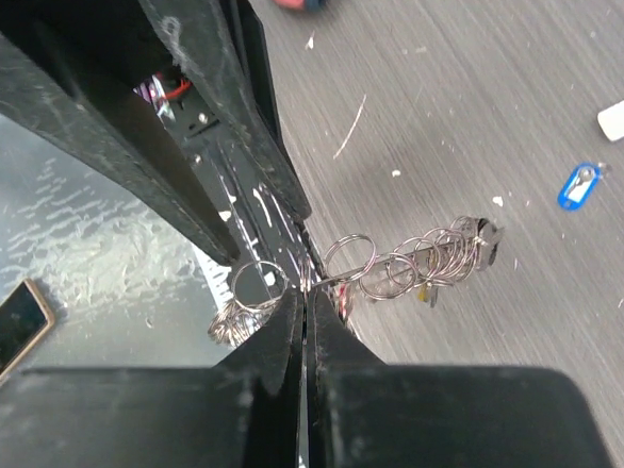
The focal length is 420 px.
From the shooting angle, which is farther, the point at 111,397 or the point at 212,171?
the point at 212,171

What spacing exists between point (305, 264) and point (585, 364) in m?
0.289

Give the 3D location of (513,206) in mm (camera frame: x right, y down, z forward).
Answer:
(200, -27, 414)

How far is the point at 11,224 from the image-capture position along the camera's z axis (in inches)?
23.42

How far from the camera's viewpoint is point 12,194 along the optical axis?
1.970ft

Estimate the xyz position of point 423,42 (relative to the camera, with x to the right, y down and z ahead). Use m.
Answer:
(0.121, -0.209, 0.458)

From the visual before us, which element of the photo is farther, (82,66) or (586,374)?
(586,374)

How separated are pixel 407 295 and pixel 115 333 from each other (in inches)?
14.41

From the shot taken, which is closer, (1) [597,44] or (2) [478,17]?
(1) [597,44]

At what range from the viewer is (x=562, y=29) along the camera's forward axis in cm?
42.0

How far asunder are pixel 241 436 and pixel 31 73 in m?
0.101

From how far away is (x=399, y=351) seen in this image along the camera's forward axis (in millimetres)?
429

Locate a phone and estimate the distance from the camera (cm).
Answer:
(9, 331), 56.2 cm

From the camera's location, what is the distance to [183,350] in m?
0.496

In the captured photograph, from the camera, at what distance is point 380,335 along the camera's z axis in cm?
43.7

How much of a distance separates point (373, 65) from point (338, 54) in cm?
4.4

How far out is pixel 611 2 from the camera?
410 mm

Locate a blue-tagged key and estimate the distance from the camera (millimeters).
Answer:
(580,184), 398 millimeters

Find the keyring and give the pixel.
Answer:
(424, 265)

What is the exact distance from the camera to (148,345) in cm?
51.0
